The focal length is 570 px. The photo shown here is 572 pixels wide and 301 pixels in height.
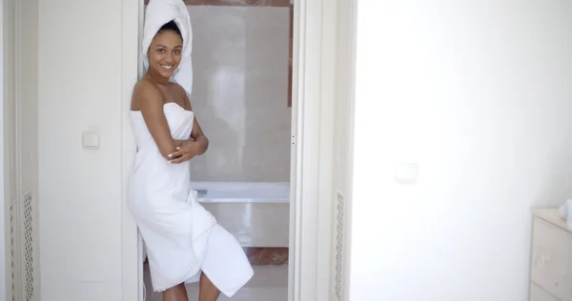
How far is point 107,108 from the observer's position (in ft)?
8.04

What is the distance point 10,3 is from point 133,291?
4.23 feet

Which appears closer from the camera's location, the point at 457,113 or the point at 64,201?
the point at 457,113

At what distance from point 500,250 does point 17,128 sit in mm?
1870

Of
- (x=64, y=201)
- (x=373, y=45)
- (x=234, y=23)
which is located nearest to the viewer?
(x=373, y=45)

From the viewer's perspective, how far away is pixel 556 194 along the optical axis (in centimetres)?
209

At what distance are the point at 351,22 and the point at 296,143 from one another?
65 cm

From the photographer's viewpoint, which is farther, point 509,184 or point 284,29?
point 284,29

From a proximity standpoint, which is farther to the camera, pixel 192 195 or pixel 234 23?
pixel 234 23

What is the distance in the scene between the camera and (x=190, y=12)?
14.4 ft

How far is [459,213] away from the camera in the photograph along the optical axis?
2.06 meters

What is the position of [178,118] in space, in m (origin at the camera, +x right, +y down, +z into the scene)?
(-0.45, -0.14, 2.42)

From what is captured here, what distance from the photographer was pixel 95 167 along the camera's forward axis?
2475mm

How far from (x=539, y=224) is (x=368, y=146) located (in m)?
0.67

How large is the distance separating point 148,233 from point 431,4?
1465mm

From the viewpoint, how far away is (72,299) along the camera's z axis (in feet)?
8.24

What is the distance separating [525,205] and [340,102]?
0.80m

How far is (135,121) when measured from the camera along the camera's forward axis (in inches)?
93.7

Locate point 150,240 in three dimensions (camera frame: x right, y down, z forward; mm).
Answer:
(-580, 385, 2439)

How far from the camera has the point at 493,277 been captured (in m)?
2.10

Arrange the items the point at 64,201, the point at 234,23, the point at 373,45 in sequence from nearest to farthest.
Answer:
the point at 373,45
the point at 64,201
the point at 234,23

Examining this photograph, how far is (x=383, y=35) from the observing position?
78.1 inches

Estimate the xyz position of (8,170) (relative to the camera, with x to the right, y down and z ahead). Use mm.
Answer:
(-1017, 72, 2090)
